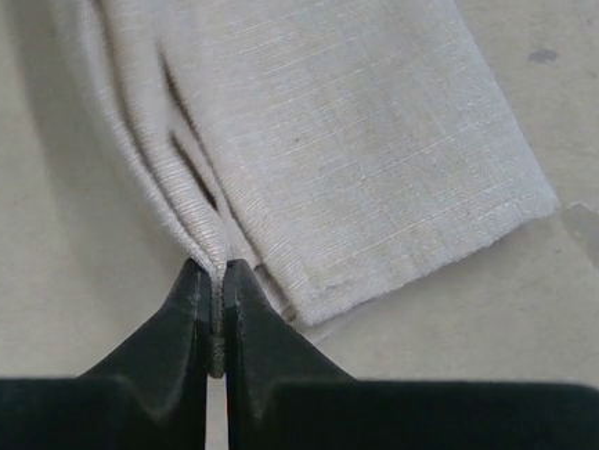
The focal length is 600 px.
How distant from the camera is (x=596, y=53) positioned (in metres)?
0.222

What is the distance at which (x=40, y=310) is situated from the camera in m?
0.175

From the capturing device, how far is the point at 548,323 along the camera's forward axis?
216 mm

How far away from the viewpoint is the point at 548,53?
218 mm

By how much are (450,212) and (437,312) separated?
41 mm

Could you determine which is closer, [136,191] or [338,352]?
[136,191]

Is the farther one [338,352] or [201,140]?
[338,352]

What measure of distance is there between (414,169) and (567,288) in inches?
3.14

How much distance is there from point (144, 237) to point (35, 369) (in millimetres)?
52

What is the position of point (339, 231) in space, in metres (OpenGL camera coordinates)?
(0.011, -0.002, -0.173)

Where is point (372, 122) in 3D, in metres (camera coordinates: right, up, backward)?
(0.020, 0.030, -0.176)

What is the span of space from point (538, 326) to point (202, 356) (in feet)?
0.527

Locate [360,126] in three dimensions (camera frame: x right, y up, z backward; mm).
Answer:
(17, 28, -175)

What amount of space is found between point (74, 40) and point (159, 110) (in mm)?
30

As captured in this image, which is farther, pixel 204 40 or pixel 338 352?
pixel 338 352

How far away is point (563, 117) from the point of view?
0.218 meters

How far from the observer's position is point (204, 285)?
12.1cm

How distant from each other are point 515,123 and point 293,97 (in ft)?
0.246

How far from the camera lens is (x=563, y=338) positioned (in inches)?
8.55

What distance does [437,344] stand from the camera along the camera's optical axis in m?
0.206

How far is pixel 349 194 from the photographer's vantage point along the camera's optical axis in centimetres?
17.4
